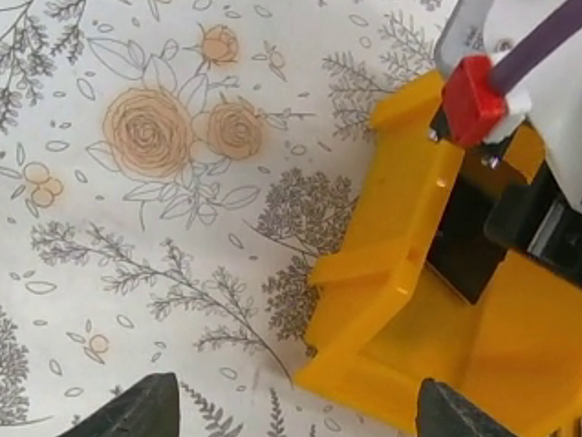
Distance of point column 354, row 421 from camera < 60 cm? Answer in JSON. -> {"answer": true}
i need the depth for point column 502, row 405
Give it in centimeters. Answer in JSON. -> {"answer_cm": 33}
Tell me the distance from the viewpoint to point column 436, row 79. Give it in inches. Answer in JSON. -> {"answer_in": 13}
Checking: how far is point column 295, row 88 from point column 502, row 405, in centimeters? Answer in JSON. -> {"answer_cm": 18}
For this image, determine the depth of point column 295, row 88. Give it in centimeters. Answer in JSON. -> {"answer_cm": 36}
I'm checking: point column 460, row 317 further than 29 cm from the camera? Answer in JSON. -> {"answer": true}
